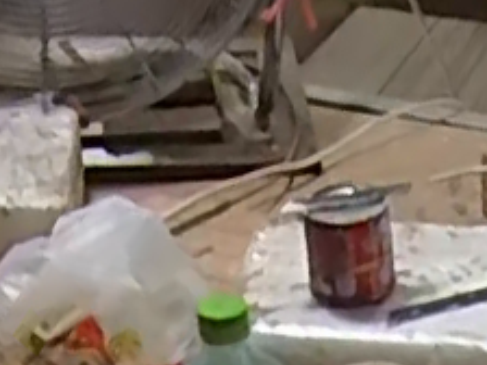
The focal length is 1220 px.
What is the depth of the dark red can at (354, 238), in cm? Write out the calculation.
Endpoints: (352, 183), (352, 307)
Real size ≈ 9.4 cm
Size in the image = 307 - 183 = 124 px
Distance = focal length * real size / size in the image = 1220 * 9.4 / 124 = 92.5 cm
